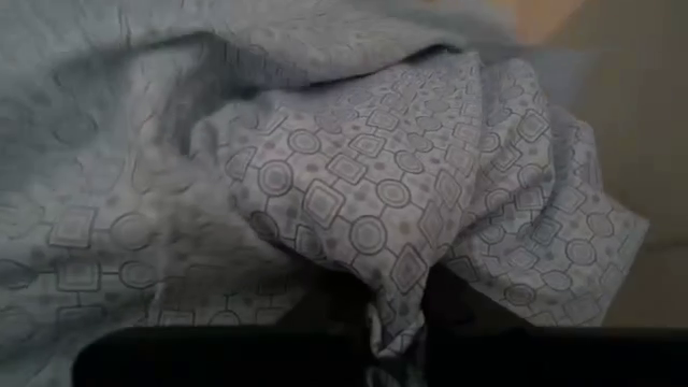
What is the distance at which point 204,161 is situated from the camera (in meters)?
0.087

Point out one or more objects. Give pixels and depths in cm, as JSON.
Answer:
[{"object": "light blue garment", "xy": [403, 273], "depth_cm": 7.4}]

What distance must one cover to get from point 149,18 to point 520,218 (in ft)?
0.435

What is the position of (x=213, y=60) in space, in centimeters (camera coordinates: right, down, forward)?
(-3.9, -3.9, 10.2)

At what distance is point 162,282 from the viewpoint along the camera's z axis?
0.287ft

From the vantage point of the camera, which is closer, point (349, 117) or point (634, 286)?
point (349, 117)

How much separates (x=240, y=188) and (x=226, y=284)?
26mm

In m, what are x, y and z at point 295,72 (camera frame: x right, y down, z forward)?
(-0.015, -0.036, 0.103)

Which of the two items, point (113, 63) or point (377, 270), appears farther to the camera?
point (113, 63)

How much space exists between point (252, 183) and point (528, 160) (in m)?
0.085

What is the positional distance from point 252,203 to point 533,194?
8.7 cm

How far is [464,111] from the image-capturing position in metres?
0.104

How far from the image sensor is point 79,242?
0.083 m

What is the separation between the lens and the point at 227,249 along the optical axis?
0.083 metres

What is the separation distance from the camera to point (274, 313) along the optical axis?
91 millimetres

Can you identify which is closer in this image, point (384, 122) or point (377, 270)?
point (377, 270)

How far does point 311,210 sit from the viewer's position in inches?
3.04

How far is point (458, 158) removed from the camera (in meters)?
0.094
